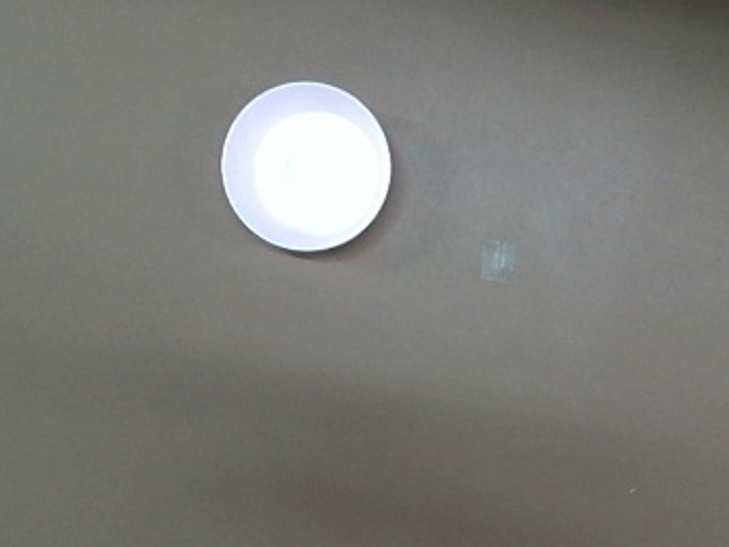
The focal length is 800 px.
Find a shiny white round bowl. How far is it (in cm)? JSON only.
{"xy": [306, 157], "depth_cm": 60.2}
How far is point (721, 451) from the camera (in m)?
0.629
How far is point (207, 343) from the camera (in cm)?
61.2
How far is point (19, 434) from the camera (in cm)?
61.3
